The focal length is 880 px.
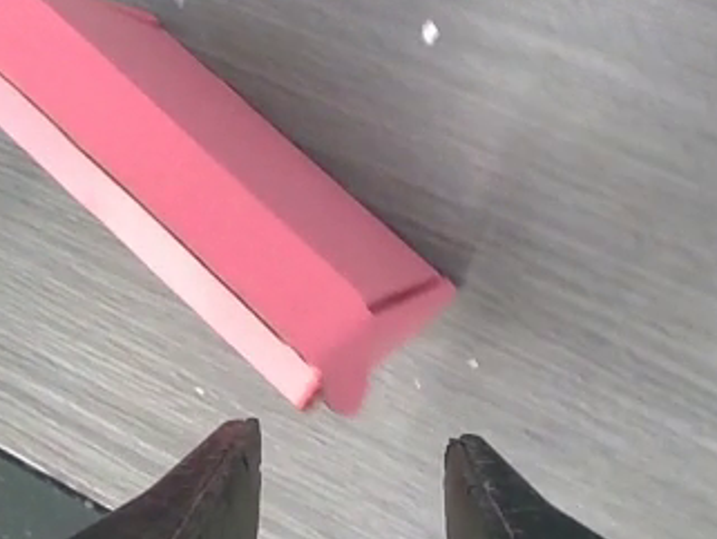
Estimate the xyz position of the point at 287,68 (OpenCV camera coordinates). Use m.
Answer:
(-0.021, -0.060, 0.269)

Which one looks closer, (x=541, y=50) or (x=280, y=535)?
(x=541, y=50)

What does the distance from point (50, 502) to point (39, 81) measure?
0.599 feet

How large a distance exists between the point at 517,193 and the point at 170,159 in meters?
0.106

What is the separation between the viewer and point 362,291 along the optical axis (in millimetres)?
191

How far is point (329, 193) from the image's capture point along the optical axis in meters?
0.249

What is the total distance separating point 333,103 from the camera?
10.47 inches

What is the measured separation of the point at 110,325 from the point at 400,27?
137 mm

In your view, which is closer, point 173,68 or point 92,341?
point 173,68

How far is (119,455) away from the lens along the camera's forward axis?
30.3cm

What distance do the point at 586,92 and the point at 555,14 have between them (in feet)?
0.075

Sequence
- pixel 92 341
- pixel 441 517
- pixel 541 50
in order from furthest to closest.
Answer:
pixel 92 341 → pixel 441 517 → pixel 541 50

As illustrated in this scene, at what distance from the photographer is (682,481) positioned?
0.247 meters

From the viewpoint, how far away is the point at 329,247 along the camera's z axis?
0.200 m

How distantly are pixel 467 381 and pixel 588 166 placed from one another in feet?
0.235

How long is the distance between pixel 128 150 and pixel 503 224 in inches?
4.46

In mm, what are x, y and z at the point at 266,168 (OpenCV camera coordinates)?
(-23, -25, 223)

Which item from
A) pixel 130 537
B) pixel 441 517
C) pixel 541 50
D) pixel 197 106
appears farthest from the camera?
pixel 441 517

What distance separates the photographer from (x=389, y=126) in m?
0.262

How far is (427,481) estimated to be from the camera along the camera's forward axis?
0.887 ft

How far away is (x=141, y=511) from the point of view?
0.103 m

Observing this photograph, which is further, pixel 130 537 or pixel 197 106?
pixel 197 106

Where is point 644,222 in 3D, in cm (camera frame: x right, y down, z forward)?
(7.9, -1.3, 24.3)
